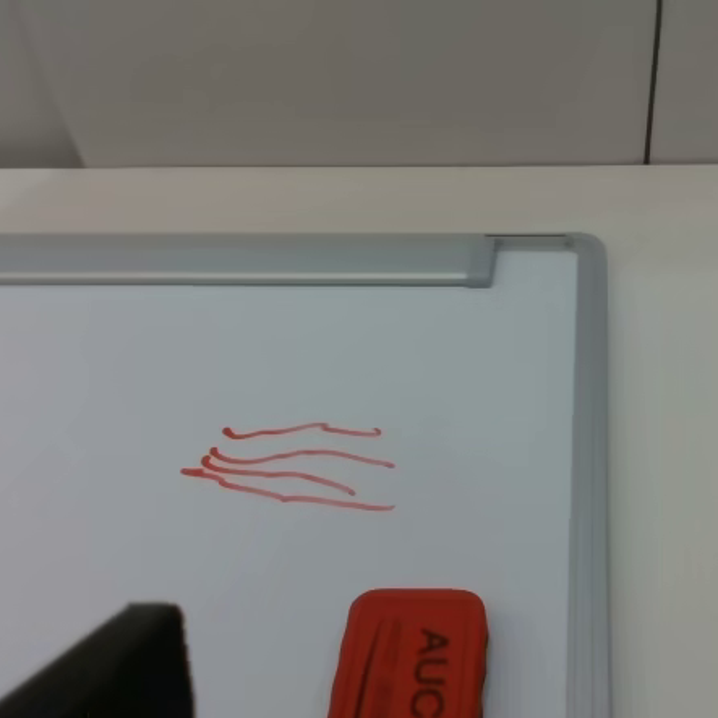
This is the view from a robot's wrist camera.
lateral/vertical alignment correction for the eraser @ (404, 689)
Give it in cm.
Left by 3.6 centimetres, down by 18.2 centimetres.
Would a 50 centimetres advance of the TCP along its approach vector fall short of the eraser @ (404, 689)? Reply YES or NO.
NO.
